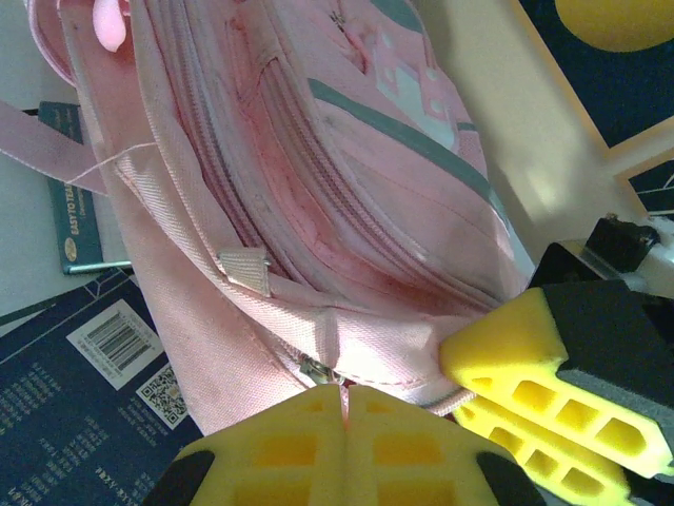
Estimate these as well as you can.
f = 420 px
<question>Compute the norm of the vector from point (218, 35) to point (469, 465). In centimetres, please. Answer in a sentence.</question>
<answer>The Euclidean distance from point (218, 35) to point (469, 465) measures 15.1 centimetres.</answer>
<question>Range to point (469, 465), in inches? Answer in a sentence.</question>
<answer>Point (469, 465) sits 2.4 inches from the camera.</answer>
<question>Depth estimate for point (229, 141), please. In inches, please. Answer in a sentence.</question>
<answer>In camera coordinates, point (229, 141) has a depth of 5.2 inches.</answer>
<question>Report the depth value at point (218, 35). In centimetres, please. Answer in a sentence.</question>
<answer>The estimated depth of point (218, 35) from the camera is 14.6 centimetres.</answer>
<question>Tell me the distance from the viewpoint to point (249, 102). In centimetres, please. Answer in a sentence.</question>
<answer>In camera coordinates, point (249, 102) has a depth of 14.5 centimetres.</answer>
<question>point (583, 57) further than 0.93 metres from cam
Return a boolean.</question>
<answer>false</answer>
